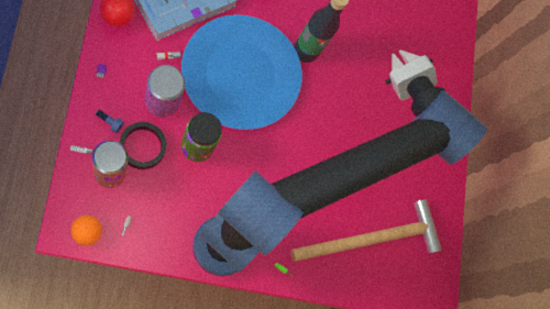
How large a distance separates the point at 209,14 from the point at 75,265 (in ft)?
3.330

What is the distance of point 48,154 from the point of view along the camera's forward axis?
214.1 centimetres

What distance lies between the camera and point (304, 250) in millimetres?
1363

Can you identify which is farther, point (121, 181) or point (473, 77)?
point (473, 77)

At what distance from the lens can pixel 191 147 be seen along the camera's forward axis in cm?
130.4

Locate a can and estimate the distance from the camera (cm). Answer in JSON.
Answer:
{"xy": [164, 90], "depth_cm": 129.4}

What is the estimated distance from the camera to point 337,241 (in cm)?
138.8

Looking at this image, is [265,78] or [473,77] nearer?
[265,78]

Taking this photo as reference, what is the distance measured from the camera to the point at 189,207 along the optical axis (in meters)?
1.355

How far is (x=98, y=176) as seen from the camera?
126.2 centimetres

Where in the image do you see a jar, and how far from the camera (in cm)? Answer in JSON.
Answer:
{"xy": [201, 136], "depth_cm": 126.9}

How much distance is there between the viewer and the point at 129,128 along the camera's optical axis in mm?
1345

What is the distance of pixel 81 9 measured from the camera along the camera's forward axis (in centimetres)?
230.8

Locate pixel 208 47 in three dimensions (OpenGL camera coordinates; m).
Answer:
(-0.145, 0.231, -1.453)

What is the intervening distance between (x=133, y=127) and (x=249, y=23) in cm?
35.3

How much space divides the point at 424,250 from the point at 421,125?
14.85 inches

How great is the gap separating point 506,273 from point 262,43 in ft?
2.228

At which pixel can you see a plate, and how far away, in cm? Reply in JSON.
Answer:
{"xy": [241, 72], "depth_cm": 146.0}

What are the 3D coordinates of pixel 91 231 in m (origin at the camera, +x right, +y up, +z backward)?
(-0.348, -0.147, -1.241)
